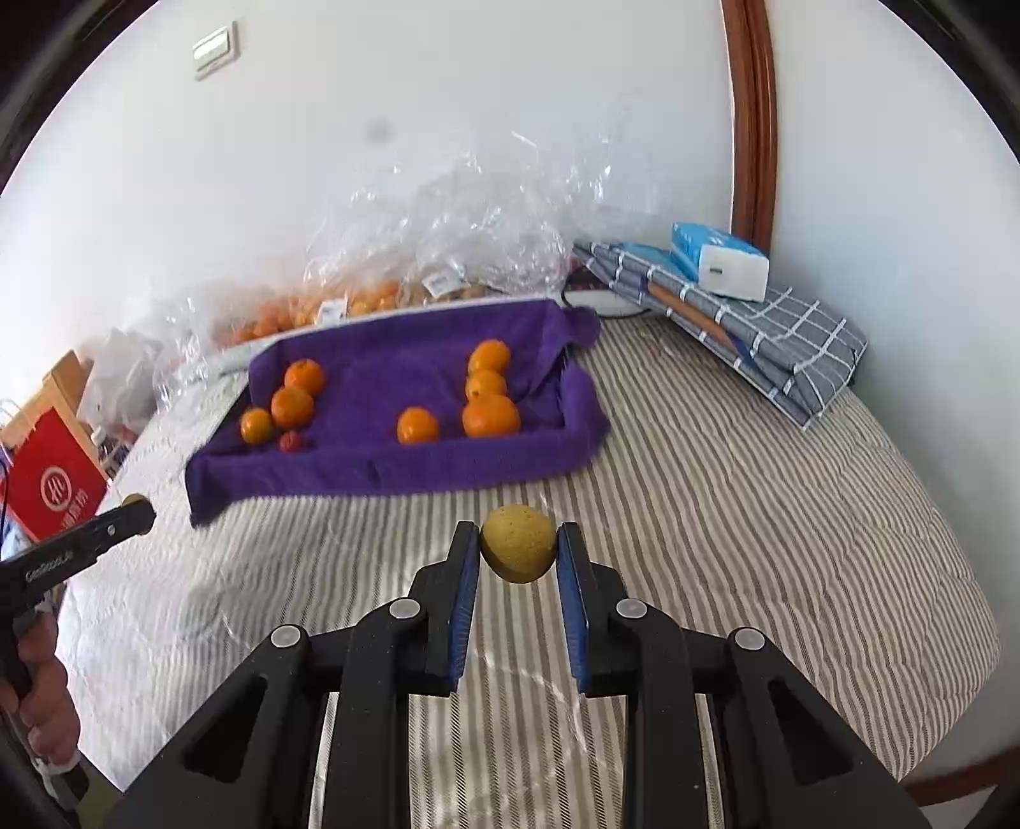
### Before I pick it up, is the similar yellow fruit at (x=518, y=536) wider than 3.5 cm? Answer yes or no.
No

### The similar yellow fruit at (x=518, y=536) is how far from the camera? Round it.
11 cm

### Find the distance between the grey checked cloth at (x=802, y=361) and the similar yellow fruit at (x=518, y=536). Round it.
31 cm

